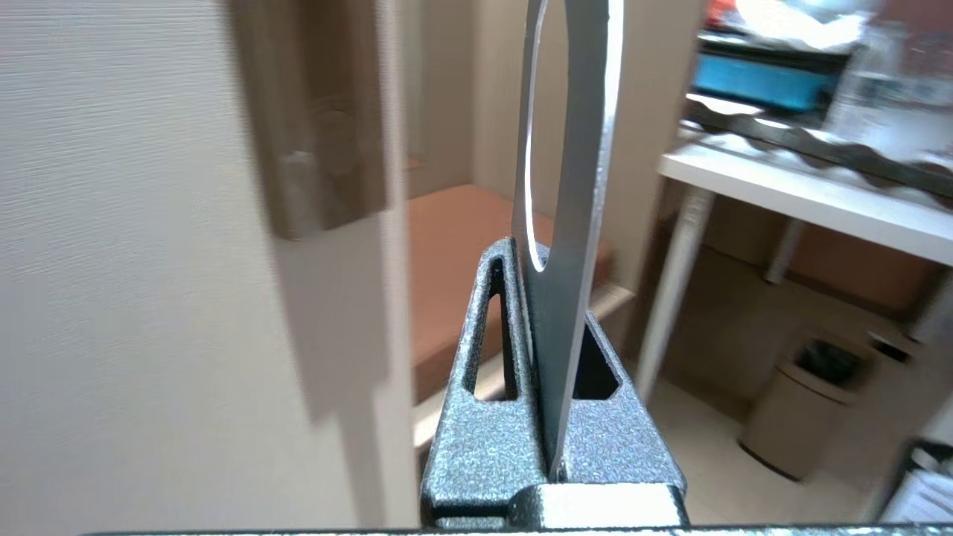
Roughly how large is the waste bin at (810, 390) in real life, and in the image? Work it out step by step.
True span ≈ 34.0 cm
Edges: (765, 465), (843, 338)
Apparent span = √((843 − 765)² + (465 − 338)²) = 149 px
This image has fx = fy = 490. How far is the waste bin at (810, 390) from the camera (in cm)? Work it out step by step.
Depth = focal length × true span / apparent span = 490 × 34.0 / 149 = 111.8 cm
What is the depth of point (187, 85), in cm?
22.0
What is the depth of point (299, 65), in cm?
23.1
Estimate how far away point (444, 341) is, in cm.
69.7
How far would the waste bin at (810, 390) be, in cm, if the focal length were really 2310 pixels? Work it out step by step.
Depth = focal length × true span / apparent span = 2310 × 34.0 / 149 = 527.1 cm
